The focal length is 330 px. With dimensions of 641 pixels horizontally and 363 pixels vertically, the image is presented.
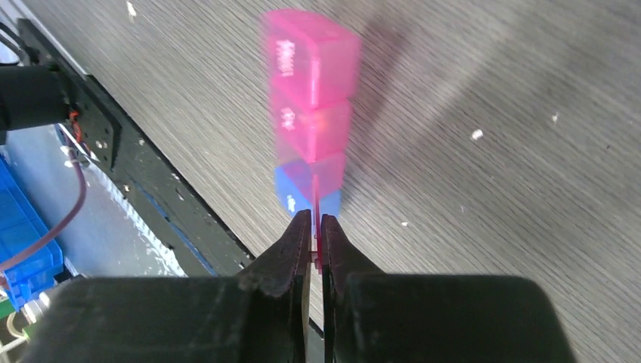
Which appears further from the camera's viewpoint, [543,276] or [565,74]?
[543,276]

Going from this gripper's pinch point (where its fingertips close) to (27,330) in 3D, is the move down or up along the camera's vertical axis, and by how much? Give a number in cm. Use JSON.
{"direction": "down", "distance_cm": 21.4}

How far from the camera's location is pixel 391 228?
7.50 inches

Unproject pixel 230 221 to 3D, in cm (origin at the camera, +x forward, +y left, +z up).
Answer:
(28.1, 7.9, -3.4)

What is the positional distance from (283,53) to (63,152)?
46.6cm

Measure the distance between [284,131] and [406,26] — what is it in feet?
0.243

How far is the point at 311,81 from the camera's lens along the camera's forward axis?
0.123 m

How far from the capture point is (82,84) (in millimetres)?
342

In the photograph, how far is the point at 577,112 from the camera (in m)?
0.125

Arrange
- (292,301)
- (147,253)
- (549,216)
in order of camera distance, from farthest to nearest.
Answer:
(147,253) → (549,216) → (292,301)

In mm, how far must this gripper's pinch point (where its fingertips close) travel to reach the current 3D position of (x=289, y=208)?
48

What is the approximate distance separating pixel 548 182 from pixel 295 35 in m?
0.120

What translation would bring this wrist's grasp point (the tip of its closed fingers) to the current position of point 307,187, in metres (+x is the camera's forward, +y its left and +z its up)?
(0.013, 0.004, 0.014)

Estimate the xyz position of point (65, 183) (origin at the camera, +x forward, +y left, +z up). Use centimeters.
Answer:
(49.2, 39.1, -0.1)

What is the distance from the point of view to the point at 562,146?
5.15 inches

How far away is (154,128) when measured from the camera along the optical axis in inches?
11.86

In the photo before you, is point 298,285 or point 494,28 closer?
point 298,285

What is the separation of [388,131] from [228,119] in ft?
0.410

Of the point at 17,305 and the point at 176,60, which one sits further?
the point at 17,305

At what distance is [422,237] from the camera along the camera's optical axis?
0.181 meters

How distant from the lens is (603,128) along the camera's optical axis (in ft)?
0.400

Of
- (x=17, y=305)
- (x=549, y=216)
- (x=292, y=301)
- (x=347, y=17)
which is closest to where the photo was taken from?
(x=292, y=301)

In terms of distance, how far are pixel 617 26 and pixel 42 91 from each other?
17.63 inches

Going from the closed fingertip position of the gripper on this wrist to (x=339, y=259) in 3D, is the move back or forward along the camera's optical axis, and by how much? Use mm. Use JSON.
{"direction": "back", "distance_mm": 60}

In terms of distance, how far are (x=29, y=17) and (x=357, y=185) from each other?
0.445m

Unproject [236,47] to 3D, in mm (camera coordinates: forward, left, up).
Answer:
(212, 56, 88)

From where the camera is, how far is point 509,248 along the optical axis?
156 mm
